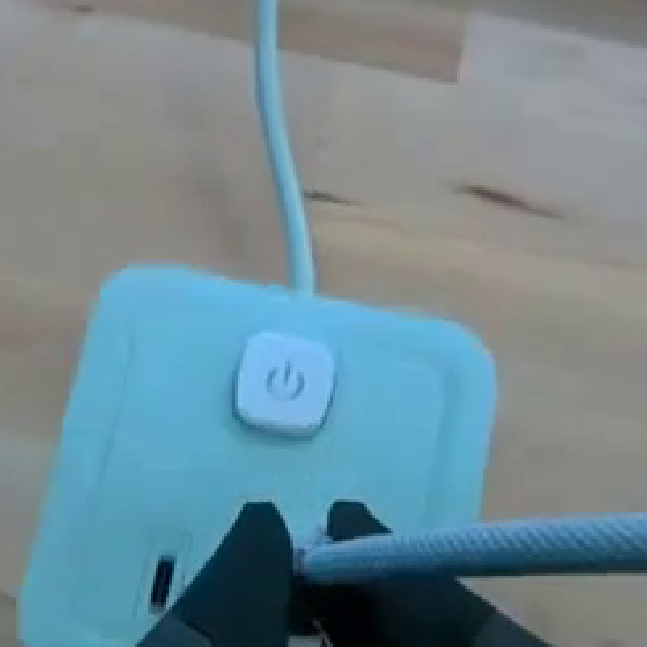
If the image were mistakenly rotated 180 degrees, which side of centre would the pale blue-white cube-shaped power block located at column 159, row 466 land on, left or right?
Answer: right
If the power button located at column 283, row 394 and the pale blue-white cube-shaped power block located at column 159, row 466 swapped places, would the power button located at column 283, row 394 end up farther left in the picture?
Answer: yes
